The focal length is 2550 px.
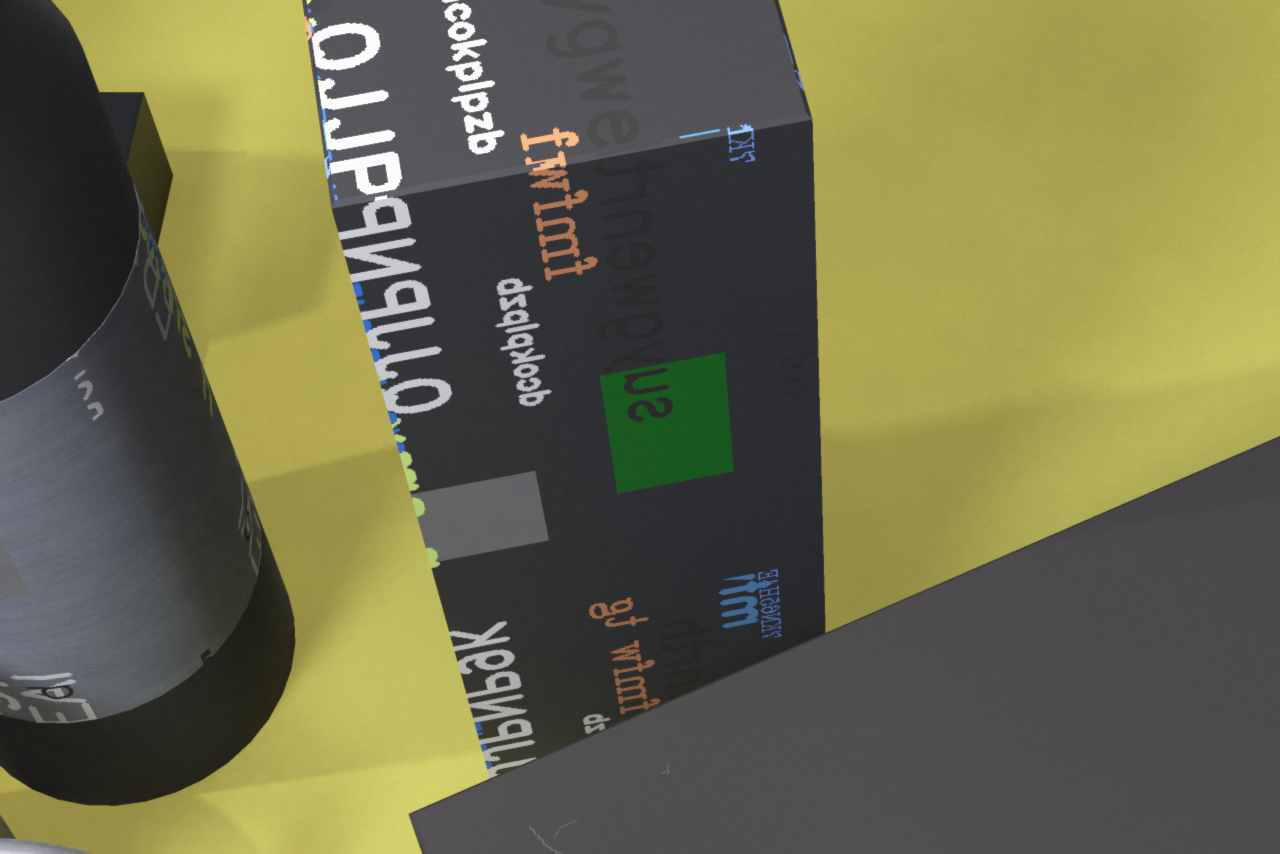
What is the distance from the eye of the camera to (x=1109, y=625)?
1.576 ft

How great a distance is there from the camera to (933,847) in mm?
458

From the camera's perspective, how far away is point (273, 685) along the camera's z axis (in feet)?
1.851

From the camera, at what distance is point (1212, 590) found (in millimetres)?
483

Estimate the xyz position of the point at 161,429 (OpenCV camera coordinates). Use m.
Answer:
(-0.089, 0.000, 0.476)

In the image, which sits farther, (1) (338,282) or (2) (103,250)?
(1) (338,282)

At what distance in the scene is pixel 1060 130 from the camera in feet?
2.115

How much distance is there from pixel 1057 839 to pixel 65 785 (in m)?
0.221

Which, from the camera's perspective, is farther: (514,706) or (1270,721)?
(514,706)

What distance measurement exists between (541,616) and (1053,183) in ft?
0.694

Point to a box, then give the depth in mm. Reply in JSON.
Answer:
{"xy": [588, 335], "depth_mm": 421}

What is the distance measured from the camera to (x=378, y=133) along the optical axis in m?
0.390

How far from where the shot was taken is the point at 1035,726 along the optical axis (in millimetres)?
470

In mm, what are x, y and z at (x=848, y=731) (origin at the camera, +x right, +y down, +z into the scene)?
(39, 56, 472)

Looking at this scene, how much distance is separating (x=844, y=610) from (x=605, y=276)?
18.4 cm

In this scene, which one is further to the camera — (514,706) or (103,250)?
(514,706)

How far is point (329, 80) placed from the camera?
1.300 feet

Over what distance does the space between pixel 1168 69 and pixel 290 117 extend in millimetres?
228
